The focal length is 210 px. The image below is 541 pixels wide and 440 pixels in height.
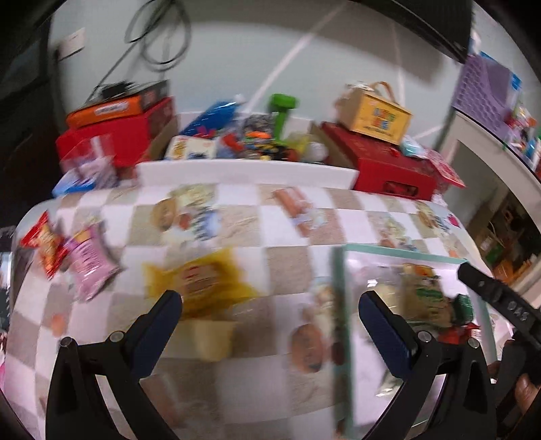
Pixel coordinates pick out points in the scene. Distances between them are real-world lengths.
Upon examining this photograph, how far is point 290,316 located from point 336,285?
7.2 centimetres

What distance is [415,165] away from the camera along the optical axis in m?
0.491

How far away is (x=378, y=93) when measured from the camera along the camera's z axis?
493 millimetres

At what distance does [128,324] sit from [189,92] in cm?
58.0

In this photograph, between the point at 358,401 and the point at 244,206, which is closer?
the point at 358,401

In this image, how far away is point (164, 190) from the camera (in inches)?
11.07

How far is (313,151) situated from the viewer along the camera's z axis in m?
0.416

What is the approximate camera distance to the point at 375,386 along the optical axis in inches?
6.02

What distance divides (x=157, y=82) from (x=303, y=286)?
1.844 feet

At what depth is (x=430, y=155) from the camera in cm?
52.9

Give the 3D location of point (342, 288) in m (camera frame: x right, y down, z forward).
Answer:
(0.083, 0.062, 0.220)

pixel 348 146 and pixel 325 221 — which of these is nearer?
pixel 325 221

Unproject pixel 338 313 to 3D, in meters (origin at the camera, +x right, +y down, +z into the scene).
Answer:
(0.079, 0.091, 0.214)

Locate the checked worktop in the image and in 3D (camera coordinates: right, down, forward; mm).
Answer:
(287, 260), at (22, 34, 253)

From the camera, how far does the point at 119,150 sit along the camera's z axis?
353mm

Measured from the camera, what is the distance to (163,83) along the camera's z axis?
38.7 centimetres

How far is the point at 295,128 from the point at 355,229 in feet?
1.379
